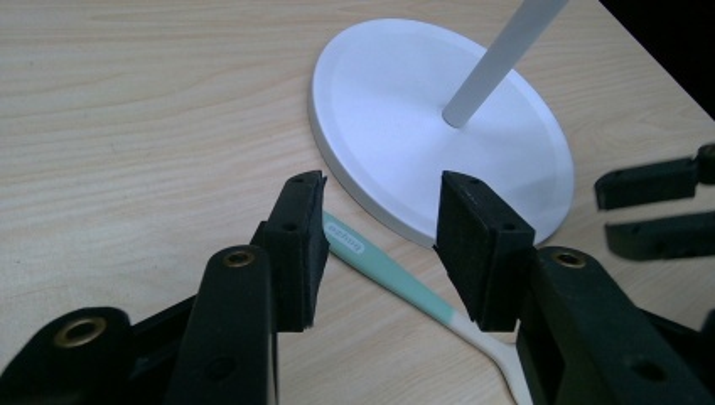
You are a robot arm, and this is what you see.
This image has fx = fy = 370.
The scene depth at the spatula at column 397, row 282 is 19.5 cm.
The scene depth at point column 432, row 147 is 24.7 cm.
The scene depth at point column 511, row 75 is 31.9 cm.
The scene depth at point column 402, row 137 is 24.2 cm.
The scene depth at point column 21, row 218 is 16.1 cm.
The scene depth at point column 167, row 174 is 19.1 cm.
Point column 54, row 110 appears at a camera distance of 18.8 cm.
